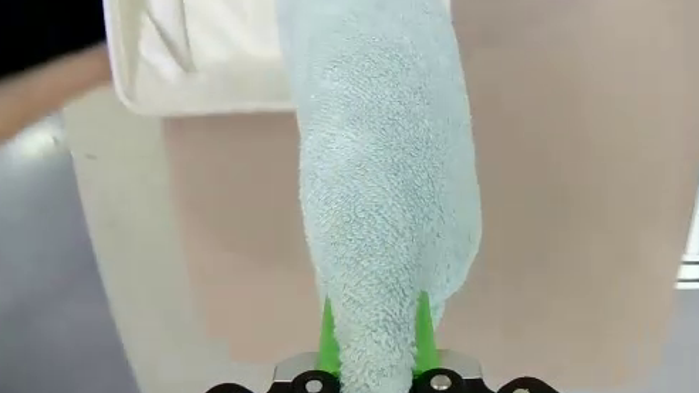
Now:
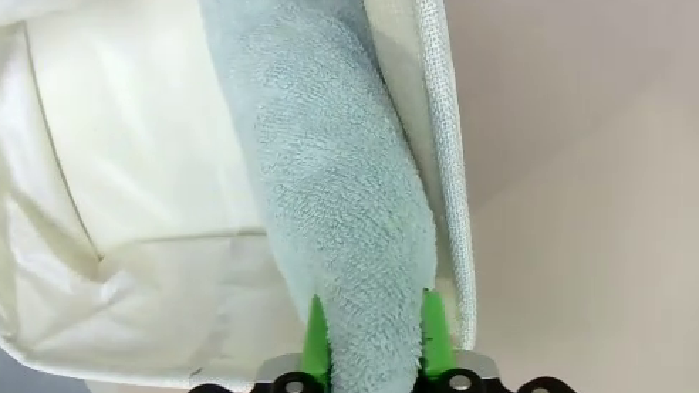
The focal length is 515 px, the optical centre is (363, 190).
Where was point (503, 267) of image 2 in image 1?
[477, 111]
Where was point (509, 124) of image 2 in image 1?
[485, 7]
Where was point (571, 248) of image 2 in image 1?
[527, 105]
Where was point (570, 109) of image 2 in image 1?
[527, 3]
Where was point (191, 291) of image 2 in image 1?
[263, 84]
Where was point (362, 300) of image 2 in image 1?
moved
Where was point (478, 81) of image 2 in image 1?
out of view
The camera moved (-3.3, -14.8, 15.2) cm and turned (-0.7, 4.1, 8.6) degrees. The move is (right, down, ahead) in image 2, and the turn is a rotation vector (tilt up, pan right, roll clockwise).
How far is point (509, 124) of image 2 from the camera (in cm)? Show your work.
In image 1: (485, 7)
Lens distortion: too large to triangulate
Depth by eye ≈ 29.9 cm
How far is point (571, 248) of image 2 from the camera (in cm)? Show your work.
In image 1: (527, 105)
Lens distortion: too large to triangulate
Depth by eye ≈ 33.0 cm
